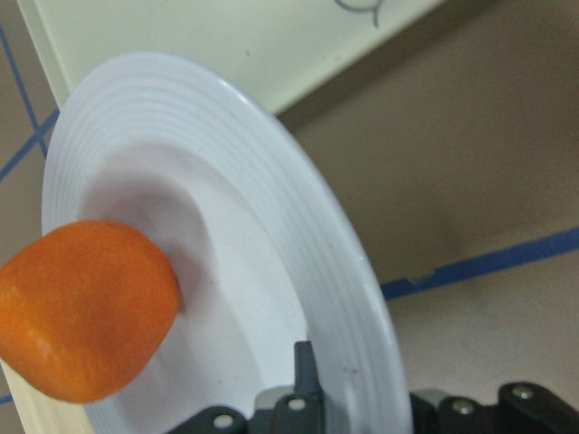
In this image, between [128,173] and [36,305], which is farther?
[128,173]

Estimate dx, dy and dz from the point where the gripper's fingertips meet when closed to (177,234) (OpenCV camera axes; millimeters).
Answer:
(-61, -50, 21)

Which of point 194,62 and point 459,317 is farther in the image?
point 459,317

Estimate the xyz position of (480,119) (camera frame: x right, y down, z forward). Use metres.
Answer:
(0.091, -0.047, 0.202)

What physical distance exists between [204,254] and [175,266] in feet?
0.071

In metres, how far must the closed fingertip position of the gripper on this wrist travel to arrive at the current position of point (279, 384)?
0.020

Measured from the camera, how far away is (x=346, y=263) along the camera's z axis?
0.110 metres

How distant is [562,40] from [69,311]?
0.747ft

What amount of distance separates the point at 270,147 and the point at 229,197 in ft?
0.139

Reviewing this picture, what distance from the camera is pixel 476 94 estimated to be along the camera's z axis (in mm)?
202

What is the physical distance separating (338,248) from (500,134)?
13.3 centimetres

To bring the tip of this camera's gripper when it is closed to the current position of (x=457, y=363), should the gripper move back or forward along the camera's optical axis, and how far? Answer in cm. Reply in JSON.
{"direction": "forward", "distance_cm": 5.9}

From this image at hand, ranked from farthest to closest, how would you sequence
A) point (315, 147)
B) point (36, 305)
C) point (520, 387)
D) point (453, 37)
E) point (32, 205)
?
point (32, 205) > point (315, 147) > point (453, 37) > point (36, 305) > point (520, 387)

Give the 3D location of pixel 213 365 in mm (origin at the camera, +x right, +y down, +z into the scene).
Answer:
(-35, 67, 188)

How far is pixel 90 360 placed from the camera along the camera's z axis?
15.5cm

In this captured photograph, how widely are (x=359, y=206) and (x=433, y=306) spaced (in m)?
0.068

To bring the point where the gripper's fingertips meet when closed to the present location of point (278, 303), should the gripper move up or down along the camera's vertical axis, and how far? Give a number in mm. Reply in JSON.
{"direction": "up", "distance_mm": 25}

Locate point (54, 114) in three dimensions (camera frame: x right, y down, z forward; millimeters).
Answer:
(-222, -96, 393)

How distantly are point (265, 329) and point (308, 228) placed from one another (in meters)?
0.067

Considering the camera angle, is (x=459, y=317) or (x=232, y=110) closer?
(x=232, y=110)

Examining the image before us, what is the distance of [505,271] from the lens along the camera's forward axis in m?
0.206

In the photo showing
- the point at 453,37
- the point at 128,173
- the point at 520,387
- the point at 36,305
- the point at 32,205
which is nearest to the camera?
the point at 520,387

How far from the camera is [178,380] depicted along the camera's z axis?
0.202 metres

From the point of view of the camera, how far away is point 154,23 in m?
0.302

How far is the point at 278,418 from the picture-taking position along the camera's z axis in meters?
0.107

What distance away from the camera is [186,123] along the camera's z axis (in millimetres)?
132

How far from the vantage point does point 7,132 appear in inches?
17.59
